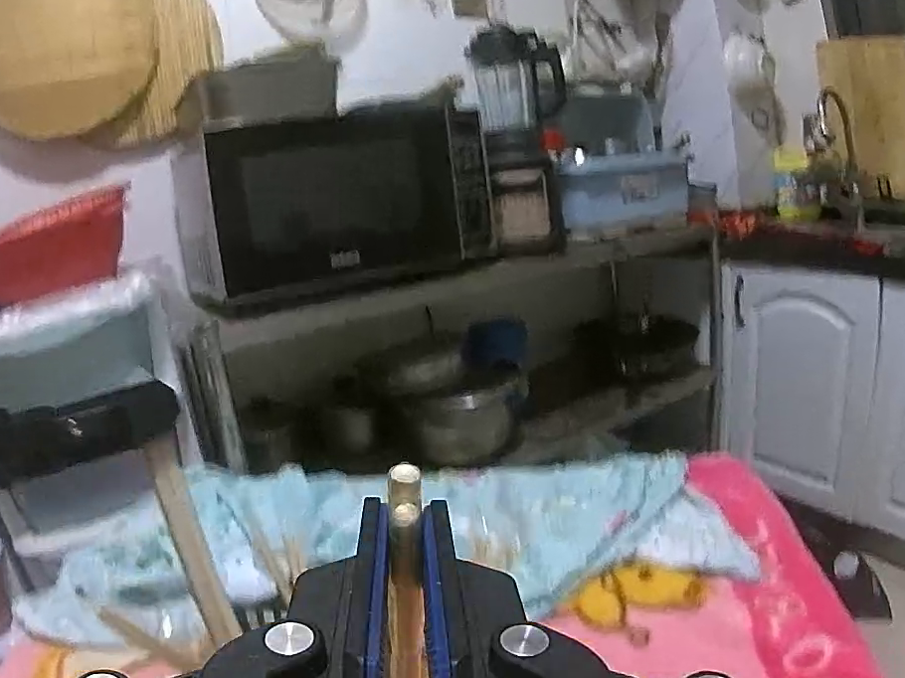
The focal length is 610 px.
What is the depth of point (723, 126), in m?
1.458
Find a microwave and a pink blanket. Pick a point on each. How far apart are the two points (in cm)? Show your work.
Microwave: pixel (289, 211), depth ≈ 84.7 cm
Pink blanket: pixel (770, 619), depth ≈ 41.5 cm
Gap in the image plane ≈ 64.2 cm
Depth gap = 84.7 - 41.5 = 43.2 cm
Total distance = √(gap in the image plane² + depth gap²) = √(64.2² + 43.2²) = 77.4 cm
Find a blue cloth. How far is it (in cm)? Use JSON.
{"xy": [555, 525], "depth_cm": 59.5}
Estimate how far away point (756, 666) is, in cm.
37.7
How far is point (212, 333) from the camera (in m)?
0.802
